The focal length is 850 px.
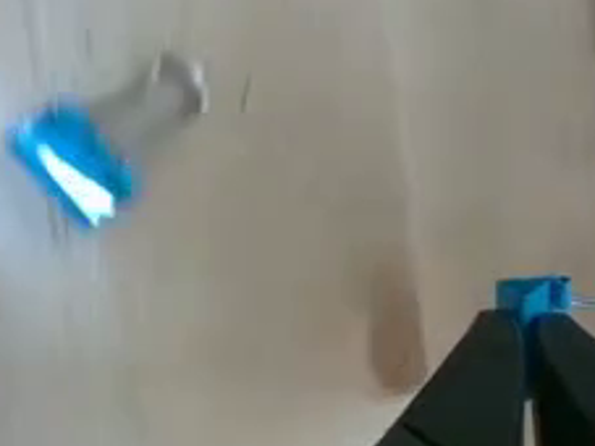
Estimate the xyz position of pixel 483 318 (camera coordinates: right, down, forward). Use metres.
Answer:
(0.022, 0.011, 0.100)

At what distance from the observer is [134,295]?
123mm

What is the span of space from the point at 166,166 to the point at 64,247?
0.017 meters

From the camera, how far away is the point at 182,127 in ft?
0.400

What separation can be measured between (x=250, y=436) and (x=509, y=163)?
0.056m

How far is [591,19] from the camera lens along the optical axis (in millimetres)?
128

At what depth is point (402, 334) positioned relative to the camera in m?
0.129

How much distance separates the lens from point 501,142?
12.8 cm

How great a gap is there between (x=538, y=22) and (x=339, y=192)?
41 millimetres

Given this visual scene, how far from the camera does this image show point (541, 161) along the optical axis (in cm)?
12.9

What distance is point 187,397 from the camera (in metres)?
0.126

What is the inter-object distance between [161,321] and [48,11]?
0.044 m

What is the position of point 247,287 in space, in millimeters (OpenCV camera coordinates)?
(-6, 9, 125)

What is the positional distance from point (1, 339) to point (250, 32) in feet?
0.172

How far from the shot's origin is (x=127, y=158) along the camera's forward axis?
12.1 cm

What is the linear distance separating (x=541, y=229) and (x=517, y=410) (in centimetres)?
6.0

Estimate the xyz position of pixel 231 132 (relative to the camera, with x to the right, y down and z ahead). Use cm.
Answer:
(-0.9, -1.3, 12.3)

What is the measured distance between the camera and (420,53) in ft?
0.411
